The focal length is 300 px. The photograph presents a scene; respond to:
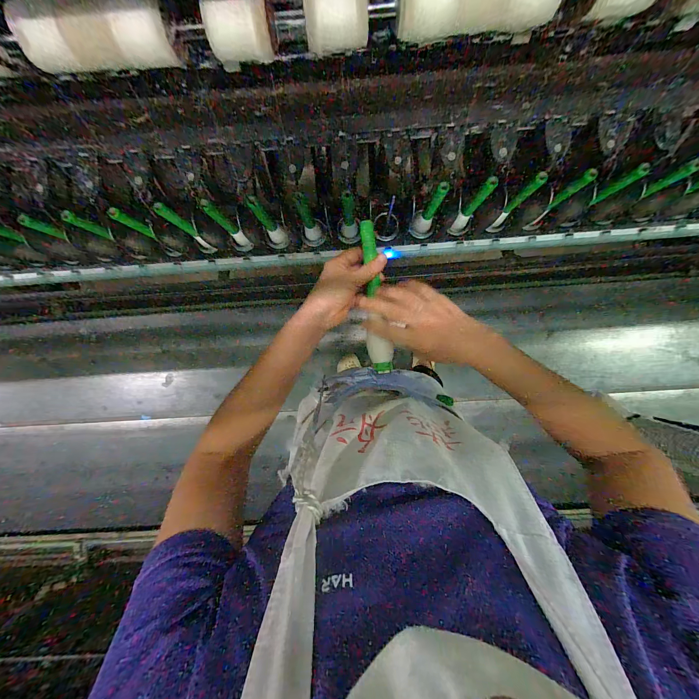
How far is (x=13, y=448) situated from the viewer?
4.350 ft

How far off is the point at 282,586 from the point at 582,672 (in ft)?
0.54

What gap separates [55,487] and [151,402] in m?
0.53

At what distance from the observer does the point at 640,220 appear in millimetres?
571

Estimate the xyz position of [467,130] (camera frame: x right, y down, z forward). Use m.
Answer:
(0.158, -0.294, 0.403)

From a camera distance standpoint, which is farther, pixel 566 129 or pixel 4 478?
pixel 4 478

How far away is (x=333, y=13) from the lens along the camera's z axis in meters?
0.21

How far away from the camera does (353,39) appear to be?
22.1cm

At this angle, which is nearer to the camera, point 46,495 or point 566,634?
point 566,634

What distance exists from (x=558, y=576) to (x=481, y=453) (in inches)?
4.71

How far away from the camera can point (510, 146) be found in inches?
16.09

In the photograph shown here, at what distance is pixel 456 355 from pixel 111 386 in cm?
151.7

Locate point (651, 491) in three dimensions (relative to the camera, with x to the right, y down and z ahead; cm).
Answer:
(29.3, 13.8, 29.2)

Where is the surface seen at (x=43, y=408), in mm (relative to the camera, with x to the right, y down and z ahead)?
(-1347, 261, 1328)

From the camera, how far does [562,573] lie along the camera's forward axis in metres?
0.20

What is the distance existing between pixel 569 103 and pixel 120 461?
1825 mm

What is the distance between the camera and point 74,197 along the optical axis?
0.43 m

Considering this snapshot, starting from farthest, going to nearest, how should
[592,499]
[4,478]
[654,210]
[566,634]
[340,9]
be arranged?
[4,478], [654,210], [592,499], [340,9], [566,634]

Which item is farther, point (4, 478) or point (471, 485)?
point (4, 478)

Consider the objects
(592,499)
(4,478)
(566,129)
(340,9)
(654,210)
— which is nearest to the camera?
(340,9)

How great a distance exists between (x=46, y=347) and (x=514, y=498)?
66.76 inches

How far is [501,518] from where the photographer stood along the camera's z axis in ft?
0.75

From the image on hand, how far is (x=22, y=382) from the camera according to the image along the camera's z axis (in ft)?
4.27
